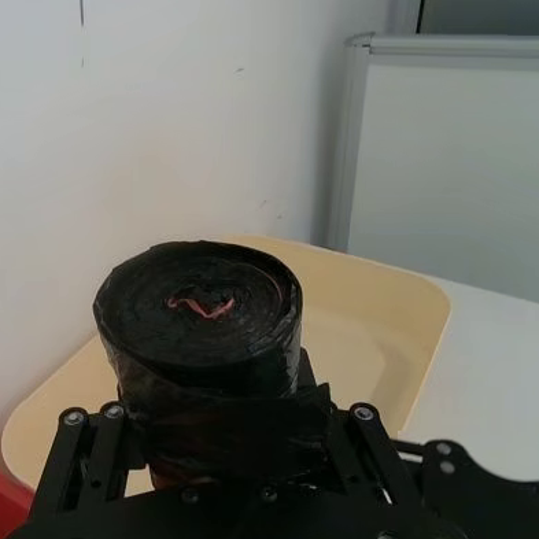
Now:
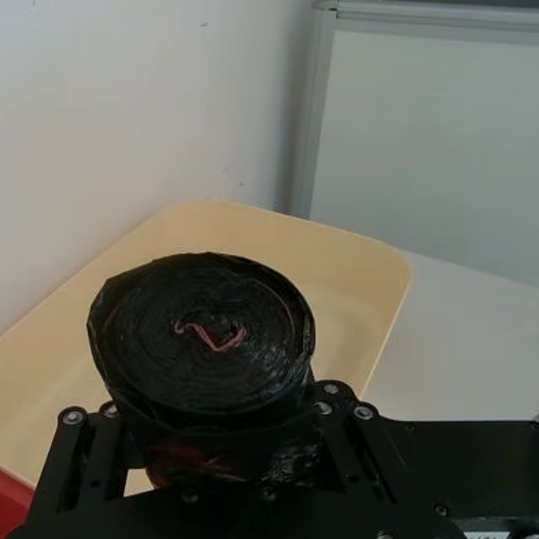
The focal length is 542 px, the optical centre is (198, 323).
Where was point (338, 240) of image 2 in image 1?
[375, 274]
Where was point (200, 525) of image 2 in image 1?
on the gripper
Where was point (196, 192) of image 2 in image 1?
[235, 228]
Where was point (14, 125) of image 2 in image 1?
[63, 178]
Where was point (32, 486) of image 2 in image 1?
hidden
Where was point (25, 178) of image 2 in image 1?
[73, 226]
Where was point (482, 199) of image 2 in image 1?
[523, 226]
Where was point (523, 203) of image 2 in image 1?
out of view
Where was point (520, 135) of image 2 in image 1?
out of view
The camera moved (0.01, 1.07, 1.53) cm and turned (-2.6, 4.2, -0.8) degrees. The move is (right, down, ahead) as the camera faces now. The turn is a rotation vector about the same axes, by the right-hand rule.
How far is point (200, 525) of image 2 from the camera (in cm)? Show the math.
In image 1: it moves with the camera, so can't triangulate
Estimated depth: about 11.3 cm
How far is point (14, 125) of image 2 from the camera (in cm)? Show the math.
In image 1: (63, 178)
Lens distortion: small
Corrected for the turn = (63, 178) rotated by (2.6, -4.2, 0.8) degrees = (20, 146)
Disparity in y = 146 - 125 = 21 px
Pixels from centre = 146 - 323 = -177 px
Depth = (focal length * move down - pixels from centre * move ahead) / disparity = (542 * 1.07 - (-177) * 1.53) / 21 = (579.94 - (-270.81)) / 21 = 850.75 / 21 = 40.5 cm
